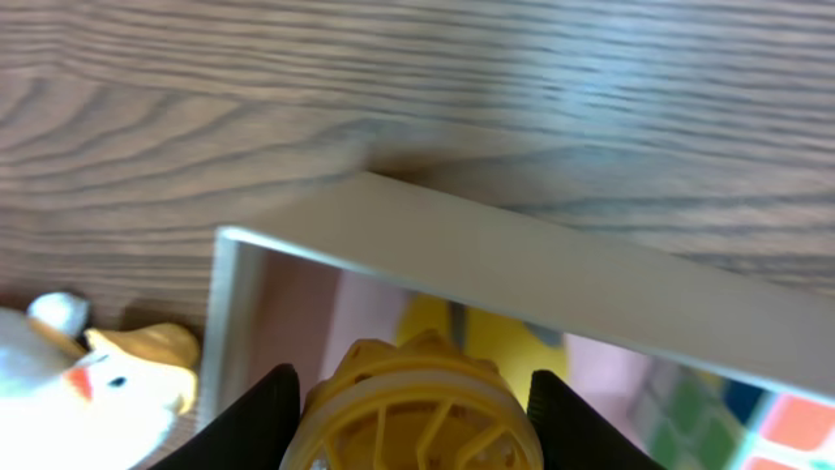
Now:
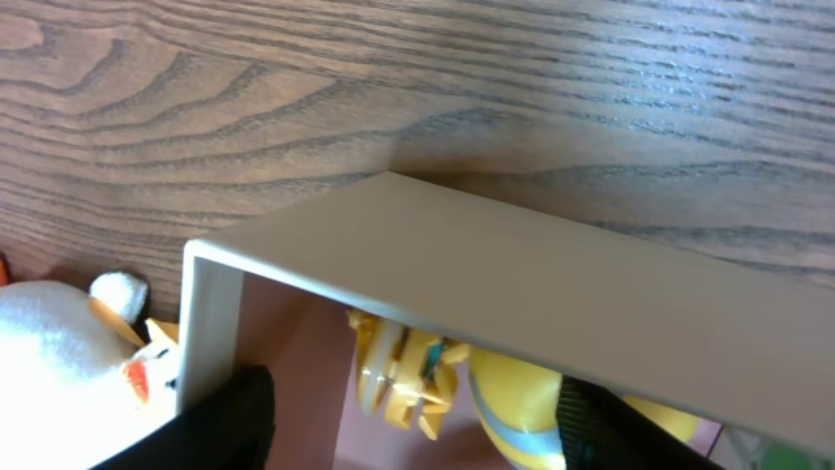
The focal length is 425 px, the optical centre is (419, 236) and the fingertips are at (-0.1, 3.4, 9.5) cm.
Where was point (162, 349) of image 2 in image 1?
[103, 354]
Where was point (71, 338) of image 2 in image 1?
[14, 355]
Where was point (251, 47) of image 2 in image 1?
[164, 79]
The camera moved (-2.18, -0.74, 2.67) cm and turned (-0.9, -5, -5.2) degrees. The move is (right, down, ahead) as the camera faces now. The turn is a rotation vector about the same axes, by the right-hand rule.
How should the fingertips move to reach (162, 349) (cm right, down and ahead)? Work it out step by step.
Same point in image 1: (103, 354)
Lens distortion: small
With the camera's turn undone = (103, 354) rotated by (0.9, 5, 5.2) degrees = (150, 315)
Disparity in y = 315 - 349 = -34 px
Pixels from centre = 315 - 236 = 79 px
Depth = (focal length * move down - pixels from centre * move ahead) / disparity = (425 * (-0.74) - 79 * 2.67) / (-34) = (-314.5 - 210.93) / (-34) = -525.43 / (-34) = 15.5 cm
Right of the camera = (x - centre x) * depth / focal length = (162 - 419) * 15.5 / 425 = -9.4 cm
Down from the camera = (y - centre y) * depth / focal length = (349 - 236) * 15.5 / 425 = 4.1 cm
Offset = (right, down, depth) - fingertips = (-9.4, 4.1, 15.5) - (-0.1, 3.4, 9.5) = (-9.3, 0.7, 6.0) cm
Would closing now pinch that exact spot? no
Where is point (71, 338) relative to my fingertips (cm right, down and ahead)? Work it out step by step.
Same point in image 1: (14, 355)
Lens distortion: small
With the camera's turn undone = (14, 355) rotated by (0.9, 5, 5.2) degrees = (73, 307)
Disparity in y = 307 - 338 = -31 px
Pixels from centre = 307 - 236 = 71 px
Depth = (focal length * move down - pixels from centre * move ahead) / disparity = (425 * (-0.74) - 71 * 2.67) / (-31) = (-314.5 - 189.57) / (-31) = -504.07 / (-31) = 16.3 cm
Right of the camera ~ -13.5 cm
Down from the camera ~ 4.0 cm
Offset = (right, down, depth) - fingertips = (-13.5, 4.0, 16.3) - (-0.1, 3.4, 9.5) = (-13.4, 0.6, 6.8) cm
Would closing now pinch that exact spot? no
